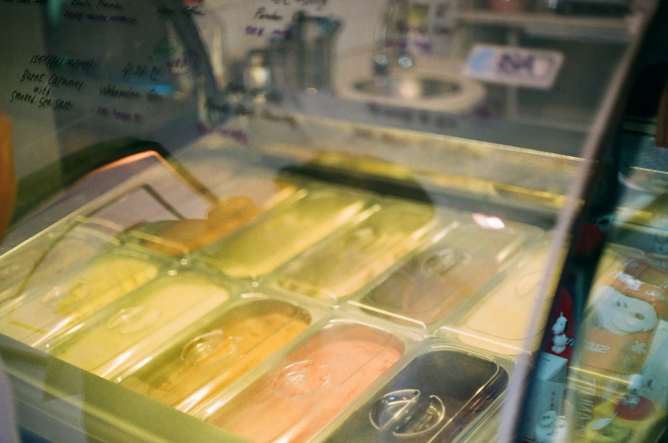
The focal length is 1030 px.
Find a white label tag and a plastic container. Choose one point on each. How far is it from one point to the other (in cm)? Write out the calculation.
White label tag: pixel (514, 65), depth ≈ 184.8 cm
Plastic container: pixel (218, 351), depth ≈ 182.6 cm
Offset across the image ≈ 73.5 cm
Depth offset = 184.8 − 182.6 = 2.2 cm
Total distance = √(offset across the image² + depth offset²) = √(73.5² + 2.2²) = 73.5 cm
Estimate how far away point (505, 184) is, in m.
2.05
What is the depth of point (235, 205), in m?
2.20
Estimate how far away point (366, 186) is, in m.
2.24
